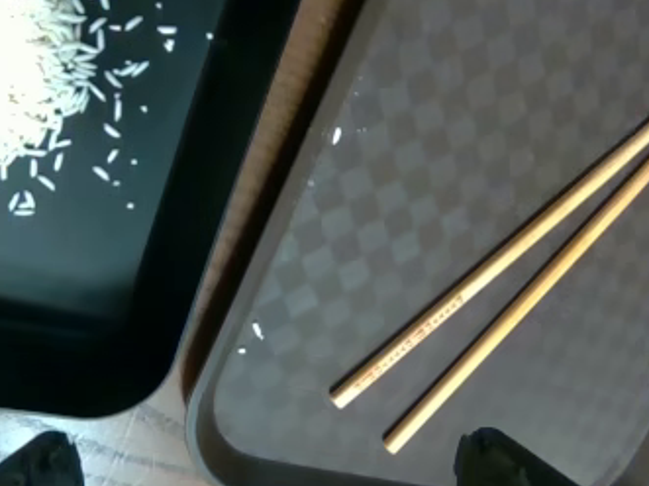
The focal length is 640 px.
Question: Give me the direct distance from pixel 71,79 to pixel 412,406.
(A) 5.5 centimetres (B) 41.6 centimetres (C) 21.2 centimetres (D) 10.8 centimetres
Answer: C

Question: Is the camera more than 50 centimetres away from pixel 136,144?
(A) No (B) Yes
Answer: A

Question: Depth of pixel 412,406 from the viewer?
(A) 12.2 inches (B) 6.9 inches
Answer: A

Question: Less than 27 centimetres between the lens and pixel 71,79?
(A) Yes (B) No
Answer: A

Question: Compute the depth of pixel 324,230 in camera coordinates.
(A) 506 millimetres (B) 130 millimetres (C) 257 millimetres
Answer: C

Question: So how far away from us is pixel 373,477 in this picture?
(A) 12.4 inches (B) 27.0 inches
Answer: A

